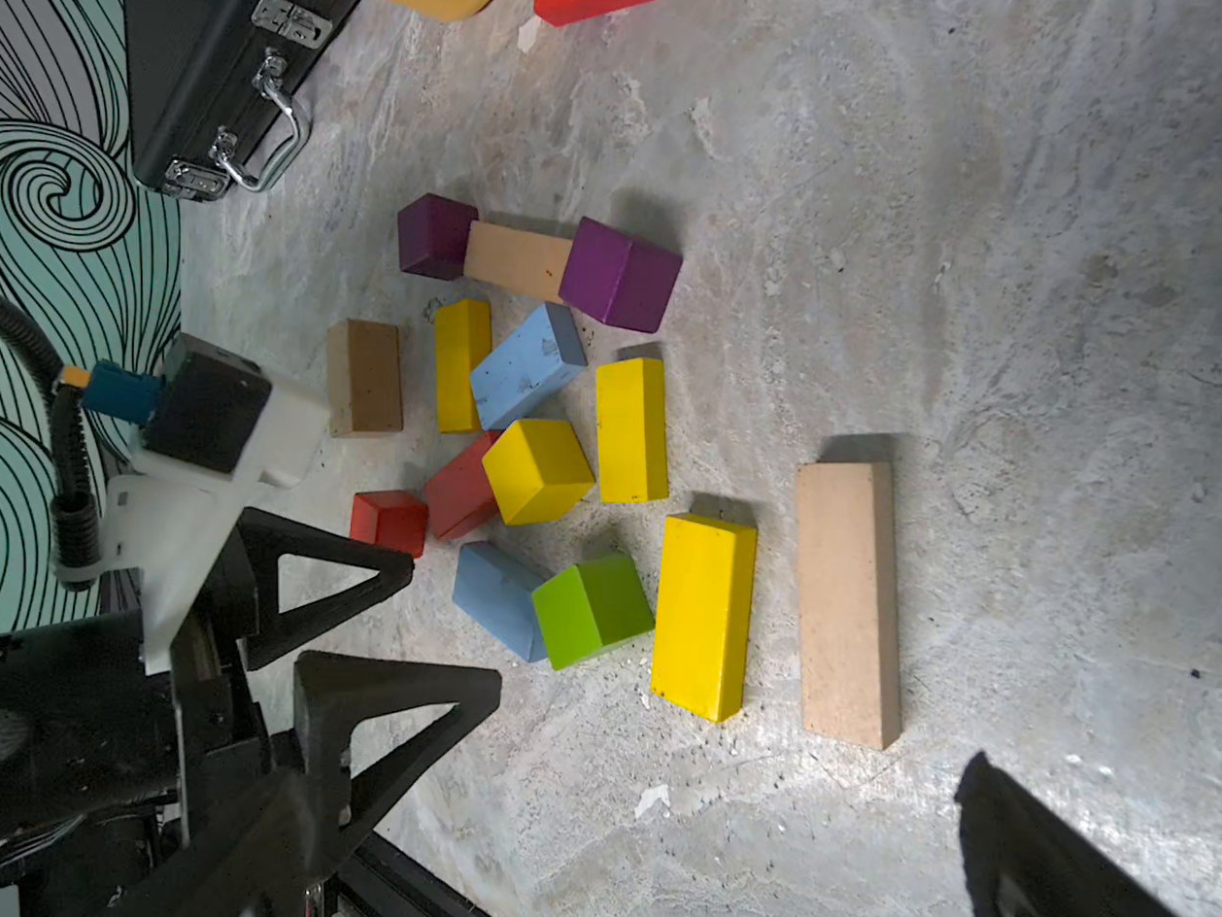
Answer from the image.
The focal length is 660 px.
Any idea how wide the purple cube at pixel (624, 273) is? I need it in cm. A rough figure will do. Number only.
4
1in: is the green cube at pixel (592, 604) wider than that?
Yes.
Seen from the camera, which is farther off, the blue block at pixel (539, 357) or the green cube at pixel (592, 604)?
blue block
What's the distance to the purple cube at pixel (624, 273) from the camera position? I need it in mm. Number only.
231
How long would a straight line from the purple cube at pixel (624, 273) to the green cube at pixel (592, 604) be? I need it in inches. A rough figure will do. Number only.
4
